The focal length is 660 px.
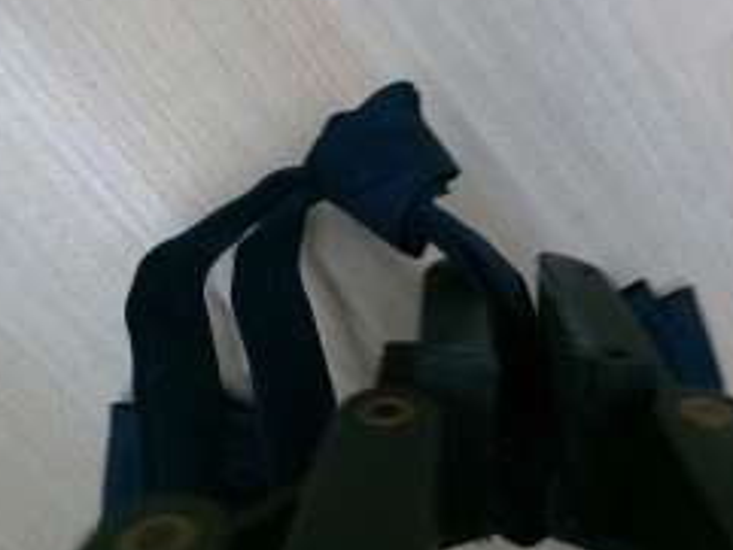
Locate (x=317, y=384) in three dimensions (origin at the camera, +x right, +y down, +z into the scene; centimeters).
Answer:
(-0.7, 1.7, 10.5)

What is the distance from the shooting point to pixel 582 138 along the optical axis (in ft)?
0.398

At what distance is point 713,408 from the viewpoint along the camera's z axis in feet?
0.219

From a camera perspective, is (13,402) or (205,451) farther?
(13,402)

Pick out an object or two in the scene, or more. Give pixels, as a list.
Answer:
- dark blue knotted cloth band (375, 168)

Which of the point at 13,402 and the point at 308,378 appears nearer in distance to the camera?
the point at 308,378

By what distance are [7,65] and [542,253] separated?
0.325ft

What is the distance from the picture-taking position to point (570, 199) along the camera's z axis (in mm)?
123

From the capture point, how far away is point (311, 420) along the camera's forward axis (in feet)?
0.343

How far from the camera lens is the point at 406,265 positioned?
11.8 cm

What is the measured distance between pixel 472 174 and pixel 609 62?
34 mm

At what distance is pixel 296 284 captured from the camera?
108 mm

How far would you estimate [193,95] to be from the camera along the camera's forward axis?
0.121m

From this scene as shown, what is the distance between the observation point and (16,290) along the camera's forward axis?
125 mm

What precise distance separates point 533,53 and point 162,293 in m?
0.080

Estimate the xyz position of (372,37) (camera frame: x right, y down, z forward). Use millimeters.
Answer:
(1, -43, 119)

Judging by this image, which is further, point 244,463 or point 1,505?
point 1,505
